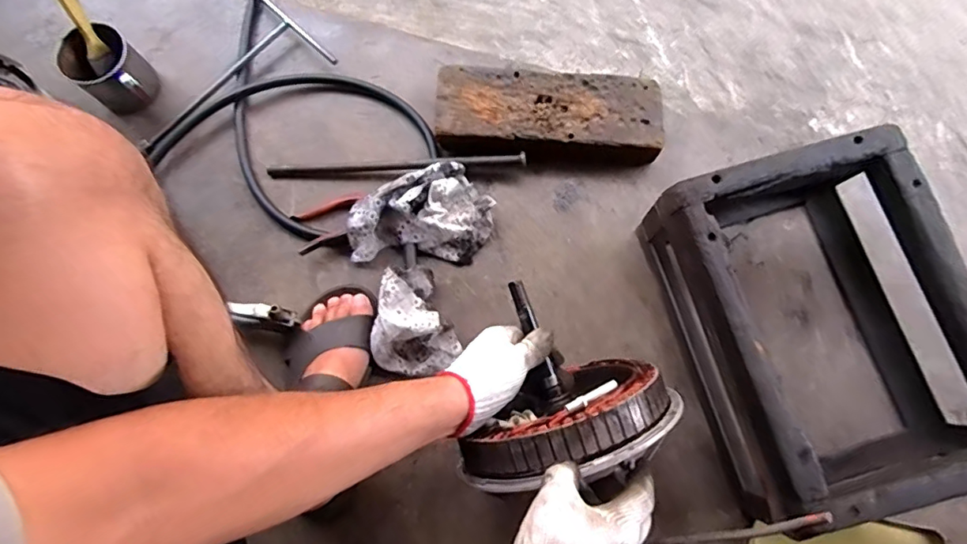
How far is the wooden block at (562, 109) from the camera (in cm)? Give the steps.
Edges: (435, 109), (663, 123)
Actual size: about 29.9 cm
Apparent size = sqrt((663 - 435)^2 + (123 - 109)^2) = 228 px
Focal length: about 530 px
Depth = focal length * actual size / apparent size = 530 * 29.9 / 228 = 69.5 cm
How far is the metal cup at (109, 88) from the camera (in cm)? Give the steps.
Edges: (65, 34), (153, 102)
Actual size: about 14.3 cm
Apparent size = sqrt((153 - 65)^2 + (102 - 34)^2) = 111 px
Depth = focal length * actual size / apparent size = 530 * 14.3 / 111 = 68.3 cm
